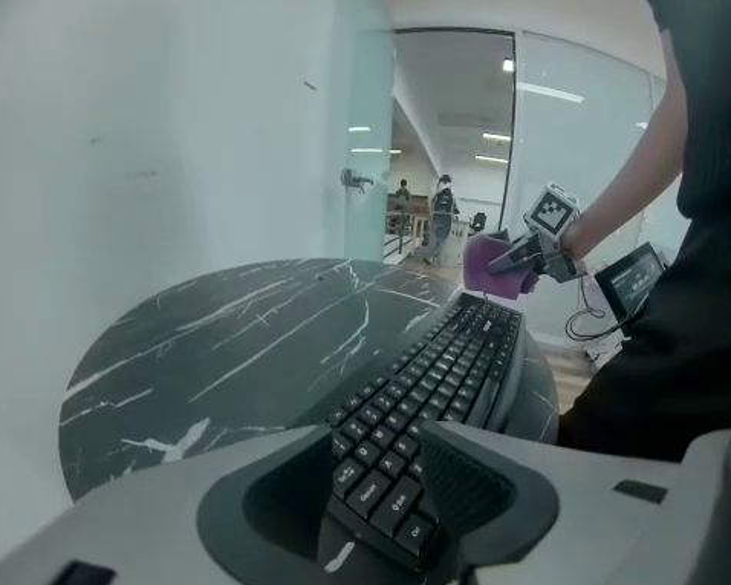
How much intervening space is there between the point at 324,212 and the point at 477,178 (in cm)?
337.0

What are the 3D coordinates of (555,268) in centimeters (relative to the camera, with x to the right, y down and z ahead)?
(32.9, -4.8, 32.9)

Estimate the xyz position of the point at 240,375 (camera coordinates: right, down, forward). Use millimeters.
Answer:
(-146, 94, 241)

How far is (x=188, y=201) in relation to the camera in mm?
500

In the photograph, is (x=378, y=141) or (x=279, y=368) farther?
(x=378, y=141)

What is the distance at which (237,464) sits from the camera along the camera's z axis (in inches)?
2.49

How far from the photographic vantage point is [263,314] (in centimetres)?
38.5

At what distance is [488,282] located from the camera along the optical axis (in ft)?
1.387

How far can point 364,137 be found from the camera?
1.222 m

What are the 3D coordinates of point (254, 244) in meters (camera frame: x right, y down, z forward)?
(-0.371, -0.165, 0.738)

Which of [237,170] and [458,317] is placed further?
[237,170]

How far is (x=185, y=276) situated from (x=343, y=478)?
2.054 ft

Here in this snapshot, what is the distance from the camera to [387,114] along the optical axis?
147.3 cm

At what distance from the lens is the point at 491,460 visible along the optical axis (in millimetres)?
63

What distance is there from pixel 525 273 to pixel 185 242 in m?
0.775

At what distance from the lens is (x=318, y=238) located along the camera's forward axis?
1085 mm

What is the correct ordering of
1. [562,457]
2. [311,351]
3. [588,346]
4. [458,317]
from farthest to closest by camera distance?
[588,346], [458,317], [311,351], [562,457]

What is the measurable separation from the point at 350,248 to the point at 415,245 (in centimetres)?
279.0

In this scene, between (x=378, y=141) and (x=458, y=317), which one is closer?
(x=458, y=317)

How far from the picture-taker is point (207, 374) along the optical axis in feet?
0.781

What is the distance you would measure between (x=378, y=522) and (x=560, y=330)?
87.06 inches

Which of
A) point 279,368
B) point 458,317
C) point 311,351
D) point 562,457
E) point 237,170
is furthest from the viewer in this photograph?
point 237,170

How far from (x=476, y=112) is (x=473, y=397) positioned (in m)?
4.113
